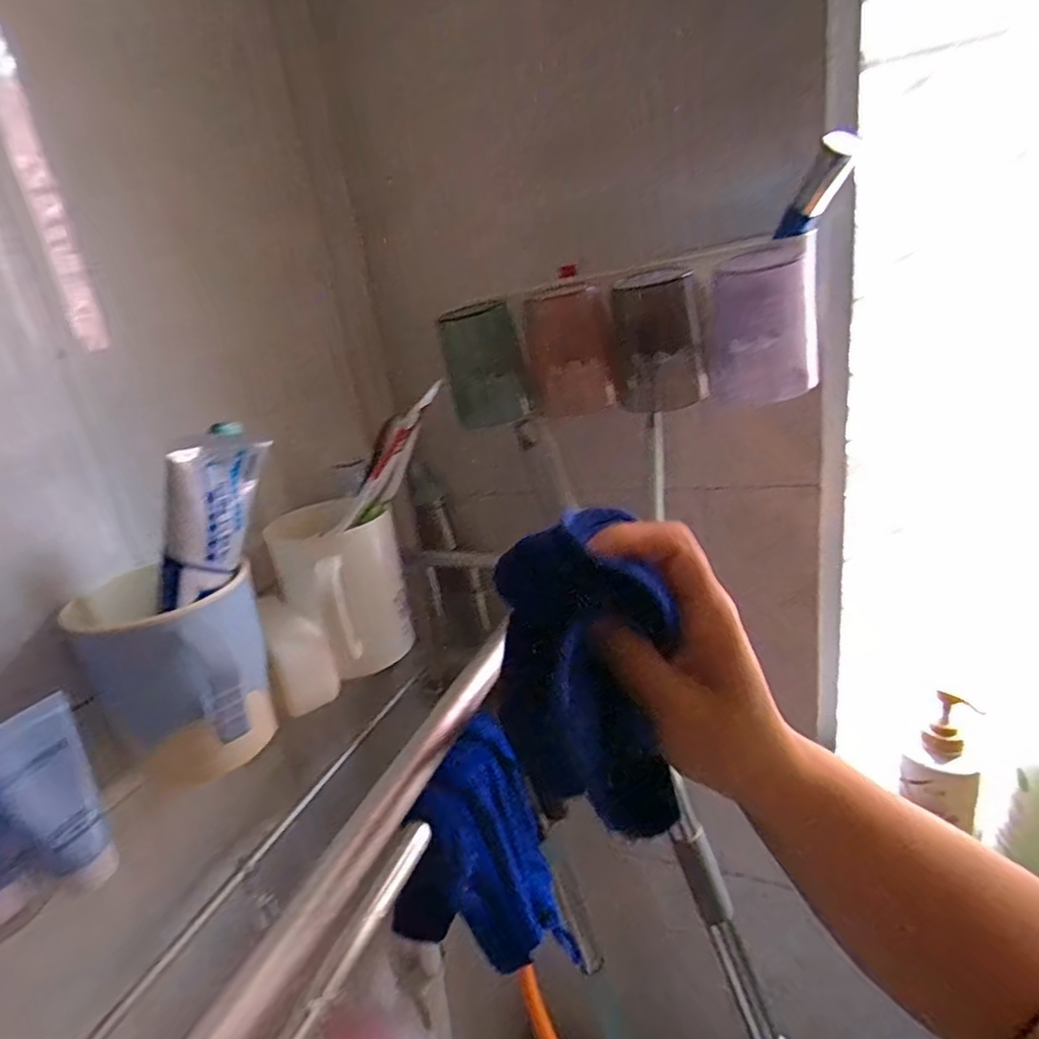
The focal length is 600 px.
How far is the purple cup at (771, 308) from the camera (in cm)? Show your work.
Edges: (772, 240), (775, 403)
Real size ≈ 10.7 cm
Apparent size = √((775 − 772)² + (403 − 240)²) = 163 px
Distance from the camera = focal length × real size ÷ apparent size = 600 × 10.7 ÷ 163 = 39.4 cm
